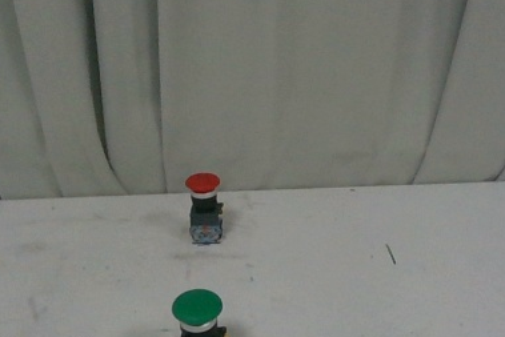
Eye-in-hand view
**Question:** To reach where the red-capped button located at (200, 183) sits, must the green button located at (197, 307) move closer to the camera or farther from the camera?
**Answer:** farther

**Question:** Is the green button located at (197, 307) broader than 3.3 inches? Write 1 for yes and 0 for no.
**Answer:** 0

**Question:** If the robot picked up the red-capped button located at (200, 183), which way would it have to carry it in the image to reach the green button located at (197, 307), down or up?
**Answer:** down

